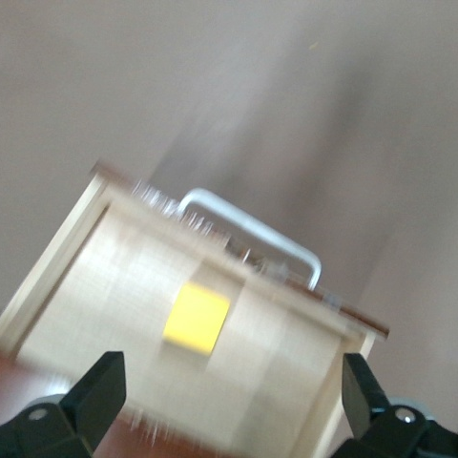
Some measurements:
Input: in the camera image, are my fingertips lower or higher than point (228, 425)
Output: The fingertips are higher in the camera image.
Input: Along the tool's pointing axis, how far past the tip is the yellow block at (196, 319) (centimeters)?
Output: I'd say 19.6 cm.
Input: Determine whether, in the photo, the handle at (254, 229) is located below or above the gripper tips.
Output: The handle at (254, 229) appears above the gripper tips in the photo.
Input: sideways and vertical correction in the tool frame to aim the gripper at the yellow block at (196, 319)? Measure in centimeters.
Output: The alignment correction needed for the yellow block at (196, 319) in the gripper frame is 5.0 cm to the left and 4.0 cm down.
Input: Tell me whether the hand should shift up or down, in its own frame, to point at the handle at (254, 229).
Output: In the gripper's own frame, pointing straight at the handle at (254, 229) requires the gripper to move up.
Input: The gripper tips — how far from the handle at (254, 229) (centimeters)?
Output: That's about 37.6 cm.
